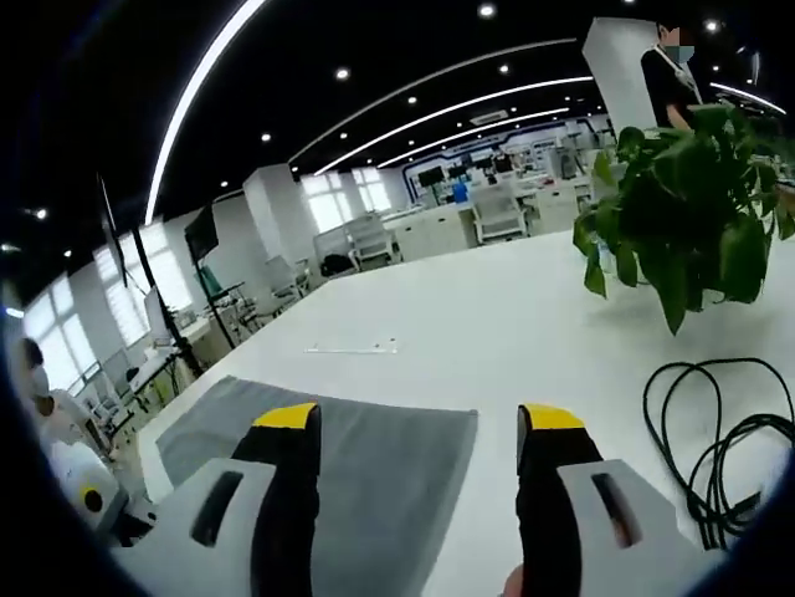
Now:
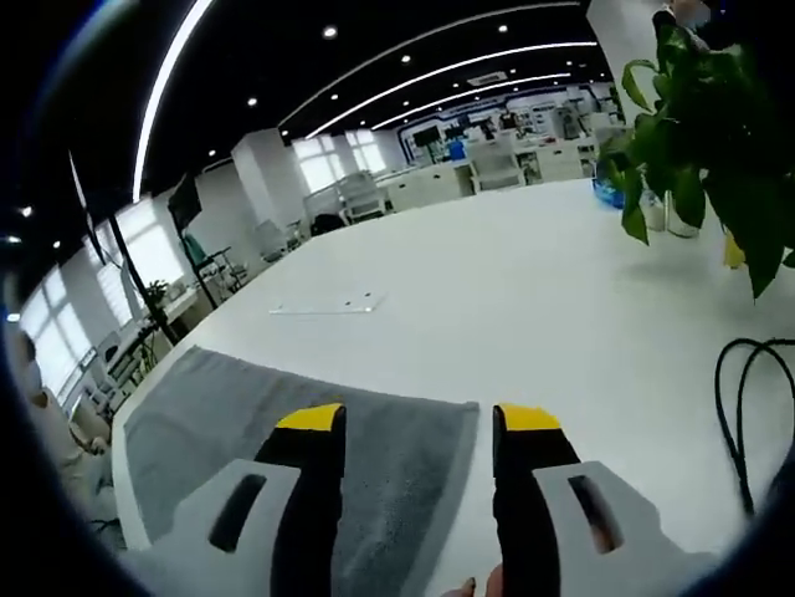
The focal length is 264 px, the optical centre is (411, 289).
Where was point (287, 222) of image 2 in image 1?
[296, 258]
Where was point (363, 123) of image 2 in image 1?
[369, 161]
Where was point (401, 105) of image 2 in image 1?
[407, 144]
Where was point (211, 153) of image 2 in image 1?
[224, 184]
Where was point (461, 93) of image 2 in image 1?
[464, 132]
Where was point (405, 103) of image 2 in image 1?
[410, 142]
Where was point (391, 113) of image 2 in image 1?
[397, 152]
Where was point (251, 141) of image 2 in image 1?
[262, 175]
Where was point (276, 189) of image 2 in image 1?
[286, 225]
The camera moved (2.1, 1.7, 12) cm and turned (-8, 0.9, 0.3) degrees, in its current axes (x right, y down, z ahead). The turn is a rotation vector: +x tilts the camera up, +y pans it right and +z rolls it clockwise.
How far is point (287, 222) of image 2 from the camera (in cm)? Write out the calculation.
Match in image 1: (296, 258)
Lens distortion: too large to triangulate
Depth by eye: about 409.3 cm
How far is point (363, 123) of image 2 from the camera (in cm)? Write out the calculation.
Match in image 1: (369, 161)
Lens distortion: too large to triangulate
Depth by eye: about 567.8 cm
